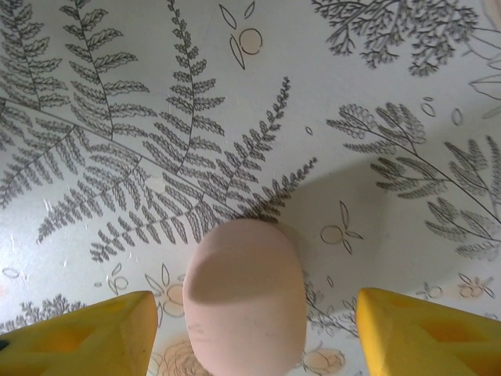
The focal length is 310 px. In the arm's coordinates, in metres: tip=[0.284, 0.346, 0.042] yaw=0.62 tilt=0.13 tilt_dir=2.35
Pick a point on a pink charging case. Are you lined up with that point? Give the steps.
Pink charging case: pixel (244, 291)
Spot straight below the gripper: (256, 301)
Offset right in the image ≈ -0.004 m
Offset up in the image ≈ 0.003 m
Image right, in the arm's axes = (cos(yaw), sin(yaw)) = (cos(0.62), sin(0.62)) = (0.814, 0.581)
Image up, in the arm's axes = (-sin(yaw), cos(yaw)) = (-0.581, 0.814)
Move = offset right × image right + offset up × image up = -0.004 × (0.814, 0.581) + 0.003 × (-0.581, 0.814) = (-0.005, 0.000) m
Goal = tip + move = (0.284, 0.346) + (-0.005, 0.000) = (0.279, 0.346) m
Distance to move = √((-0.005)² + 0.000²) = 0.005 m
Lined up (within 0.02 m)? 0.005 < 0.02, so yes
